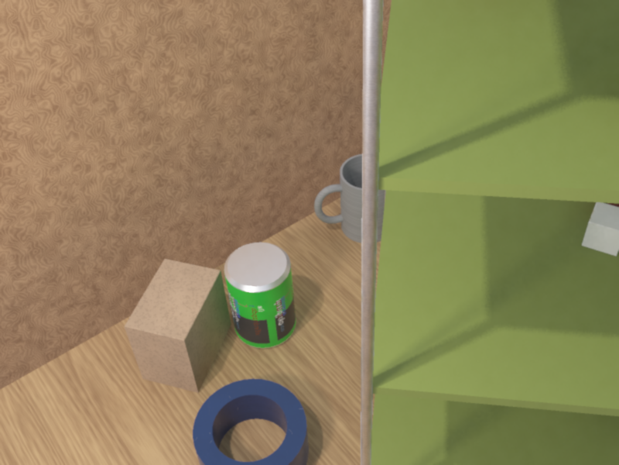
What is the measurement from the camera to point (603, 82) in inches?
19.16

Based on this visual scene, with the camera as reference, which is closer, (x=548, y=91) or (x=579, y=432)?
(x=548, y=91)

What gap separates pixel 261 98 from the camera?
1101 mm

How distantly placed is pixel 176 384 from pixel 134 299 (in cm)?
34.8

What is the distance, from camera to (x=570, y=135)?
1.479 ft

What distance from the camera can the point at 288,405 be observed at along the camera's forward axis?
779mm

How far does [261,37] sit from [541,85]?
0.614 m

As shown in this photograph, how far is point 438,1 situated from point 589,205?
26.7cm

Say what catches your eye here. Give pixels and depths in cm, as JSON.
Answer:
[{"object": "can", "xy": [261, 294], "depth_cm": 81.6}, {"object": "box", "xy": [179, 325], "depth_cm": 79.5}]

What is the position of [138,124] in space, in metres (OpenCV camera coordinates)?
(-0.224, -0.141, 0.989)

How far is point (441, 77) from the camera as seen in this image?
498 mm

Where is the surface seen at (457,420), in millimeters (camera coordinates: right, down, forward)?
(157, 199, 802)

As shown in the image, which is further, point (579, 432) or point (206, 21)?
point (206, 21)

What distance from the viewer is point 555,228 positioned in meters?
0.695

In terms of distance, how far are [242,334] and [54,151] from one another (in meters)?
0.326

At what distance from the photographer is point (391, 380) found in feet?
1.930

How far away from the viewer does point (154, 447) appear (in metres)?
0.806

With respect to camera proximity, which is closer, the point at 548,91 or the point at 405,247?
the point at 548,91
